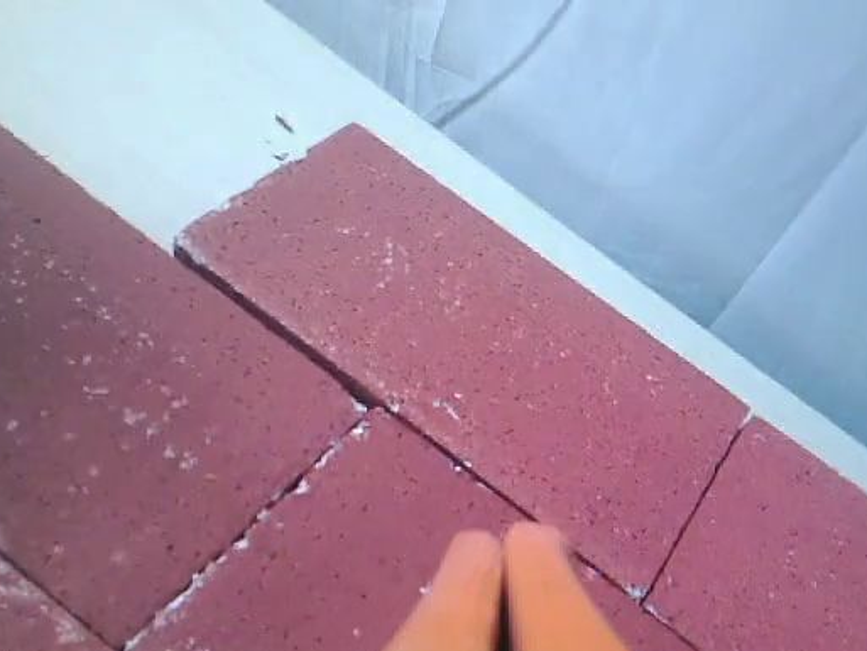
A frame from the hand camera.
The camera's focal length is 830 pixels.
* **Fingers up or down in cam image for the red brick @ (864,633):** Down.
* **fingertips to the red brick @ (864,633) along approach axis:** 172 mm.
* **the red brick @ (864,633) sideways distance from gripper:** 141 mm to the right.
